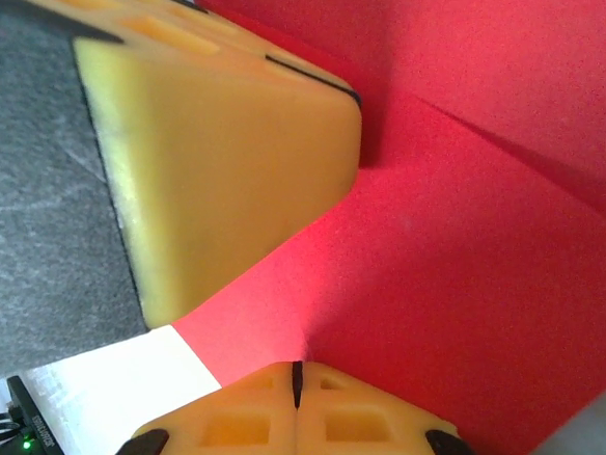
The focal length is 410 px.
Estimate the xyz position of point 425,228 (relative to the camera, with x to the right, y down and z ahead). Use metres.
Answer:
(0.020, 0.000, 0.065)

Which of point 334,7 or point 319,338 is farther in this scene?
point 319,338

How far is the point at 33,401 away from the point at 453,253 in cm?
47.9

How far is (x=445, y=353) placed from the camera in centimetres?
6.8

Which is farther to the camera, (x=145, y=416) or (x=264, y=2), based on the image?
(x=145, y=416)

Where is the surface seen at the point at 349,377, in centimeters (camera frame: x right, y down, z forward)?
(0.9, 3.0, 8.1)

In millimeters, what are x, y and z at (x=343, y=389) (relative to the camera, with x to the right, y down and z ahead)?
(8, 30, 77)

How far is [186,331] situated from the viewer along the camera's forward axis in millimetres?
131

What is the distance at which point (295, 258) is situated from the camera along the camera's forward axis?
8.8cm

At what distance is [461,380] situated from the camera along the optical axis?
0.219 feet

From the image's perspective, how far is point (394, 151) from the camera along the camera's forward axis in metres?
0.066

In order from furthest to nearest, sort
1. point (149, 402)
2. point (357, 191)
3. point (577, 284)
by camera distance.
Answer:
point (149, 402)
point (357, 191)
point (577, 284)

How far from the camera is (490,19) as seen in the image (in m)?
0.053

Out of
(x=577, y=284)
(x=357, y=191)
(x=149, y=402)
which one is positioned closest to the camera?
(x=577, y=284)

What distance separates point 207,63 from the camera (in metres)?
0.044

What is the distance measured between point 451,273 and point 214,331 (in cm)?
7.8

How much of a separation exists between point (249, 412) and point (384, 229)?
0.129 ft

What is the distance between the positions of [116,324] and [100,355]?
0.598ft

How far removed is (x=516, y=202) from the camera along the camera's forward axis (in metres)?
0.055

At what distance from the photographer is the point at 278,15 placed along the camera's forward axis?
76mm

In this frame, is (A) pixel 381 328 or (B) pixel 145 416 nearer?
(A) pixel 381 328

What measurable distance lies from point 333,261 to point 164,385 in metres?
0.112
